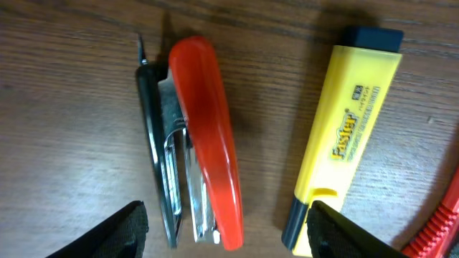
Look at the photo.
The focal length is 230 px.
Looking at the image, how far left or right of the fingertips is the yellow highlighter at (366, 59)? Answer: 0.053 m to the right.
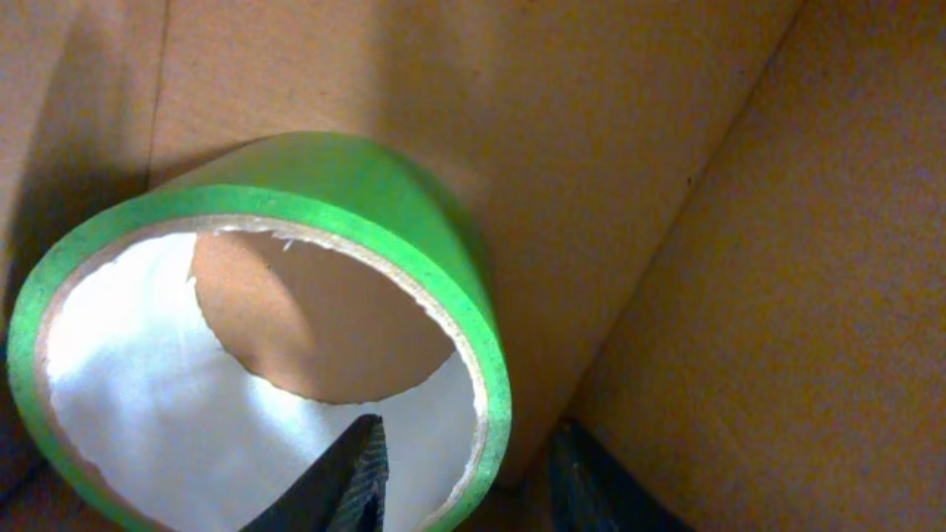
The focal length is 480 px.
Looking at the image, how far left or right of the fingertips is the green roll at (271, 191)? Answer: 0.026 m to the left.
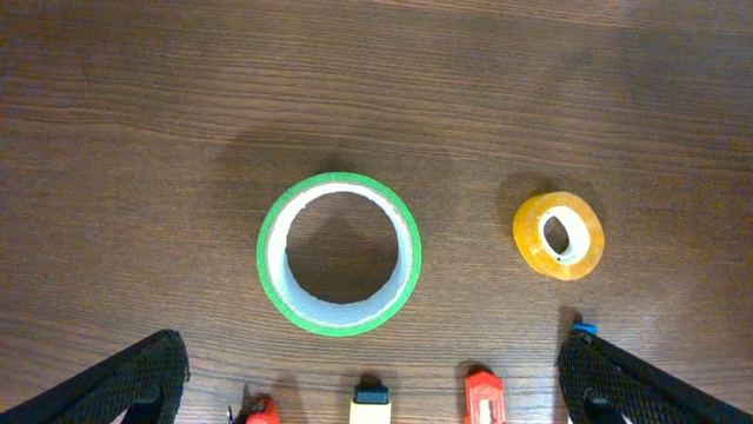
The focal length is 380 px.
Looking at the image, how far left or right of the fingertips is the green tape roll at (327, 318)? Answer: 0.027 m to the left.
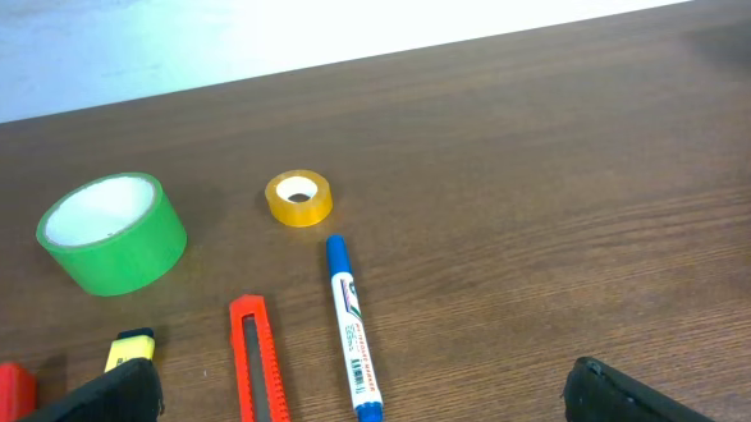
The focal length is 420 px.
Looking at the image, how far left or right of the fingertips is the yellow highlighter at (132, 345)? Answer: 0.147 m to the left.
